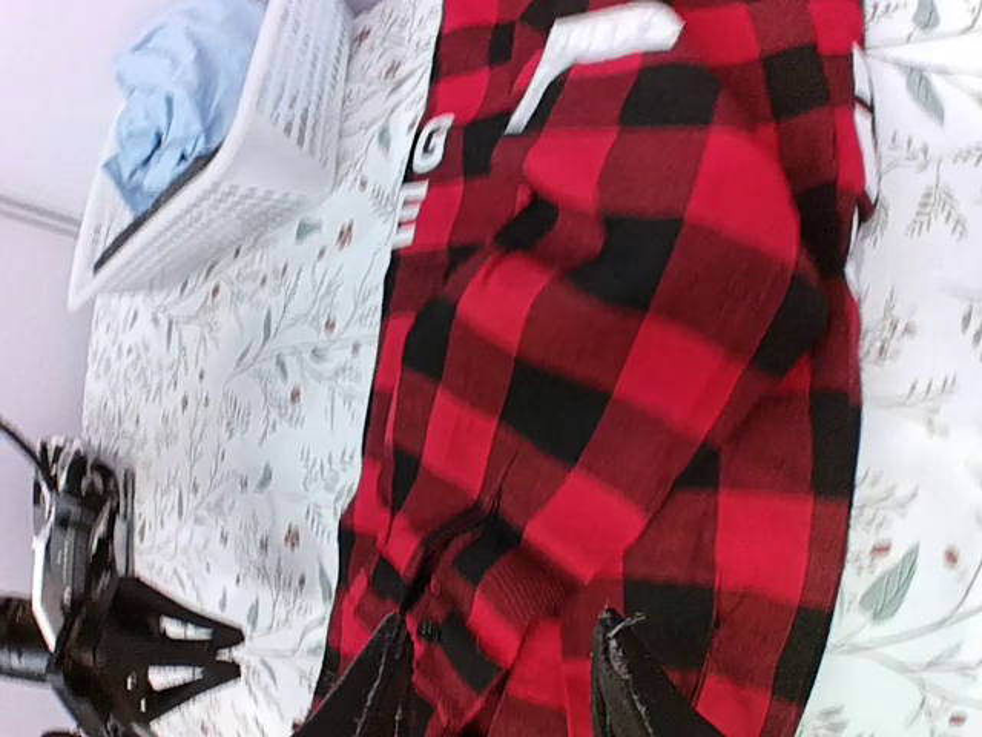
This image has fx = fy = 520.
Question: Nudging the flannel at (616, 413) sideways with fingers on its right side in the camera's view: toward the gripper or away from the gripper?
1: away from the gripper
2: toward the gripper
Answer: 2

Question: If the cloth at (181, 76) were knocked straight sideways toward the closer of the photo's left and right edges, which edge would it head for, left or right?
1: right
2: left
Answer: 2

